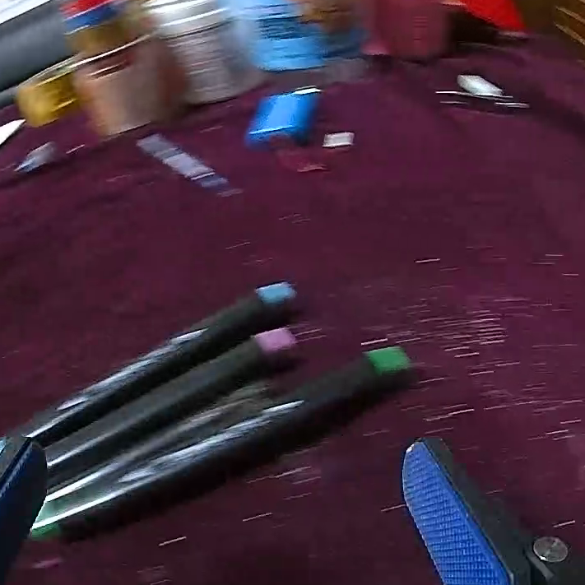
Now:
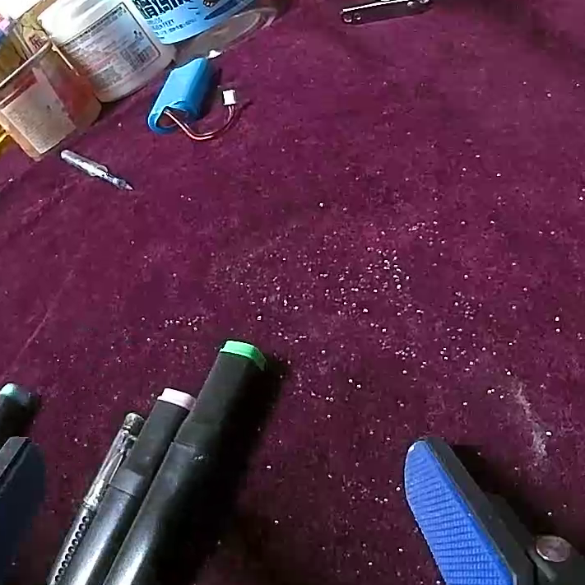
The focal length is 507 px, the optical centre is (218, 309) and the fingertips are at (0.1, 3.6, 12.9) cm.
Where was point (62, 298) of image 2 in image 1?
[153, 279]
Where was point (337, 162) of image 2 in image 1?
[437, 226]
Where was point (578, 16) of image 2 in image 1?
out of view
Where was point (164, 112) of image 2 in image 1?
[277, 133]
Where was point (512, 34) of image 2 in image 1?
out of view
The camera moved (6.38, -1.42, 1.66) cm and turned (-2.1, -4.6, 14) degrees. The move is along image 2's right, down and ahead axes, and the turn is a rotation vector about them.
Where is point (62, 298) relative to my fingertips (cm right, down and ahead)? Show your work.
Match in image 1: (153, 279)
Lens distortion: small
Corrected for the turn = (153, 279) rotated by (2.1, 4.6, -14) degrees = (186, 272)
Disparity in x = 186 - 62 = 124 px
Pixels from centre = 186 - 218 = -32 px
Depth = (focal length * move right - pixels from centre * move ahead) / disparity = (507 * 6.38 - (-32) * 1.66) / 124 = (3234.66 - (-53.12)) / 124 = 3287.78 / 124 = 26.5 cm
Right of the camera ≈ -8.5 cm
Down from the camera ≈ -0.6 cm
From the fingertips = (right, down, depth) - fingertips = (-8.5, -0.6, 26.5) - (0.1, 3.6, 12.9) = (-8.6, -4.2, 13.6) cm
Between the fingers? no
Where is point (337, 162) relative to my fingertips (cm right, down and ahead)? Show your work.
Match in image 1: (437, 226)
Lens distortion: too large to triangulate
Depth by eye ≈ 21.1 cm
Right of the camera ≈ 5.2 cm
Down from the camera ≈ -6.4 cm
From the fingertips = (right, down, depth) - fingertips = (5.2, -6.4, 21.1) - (0.1, 3.6, 12.9) = (5.1, -10.0, 8.2) cm
Between the fingers? no
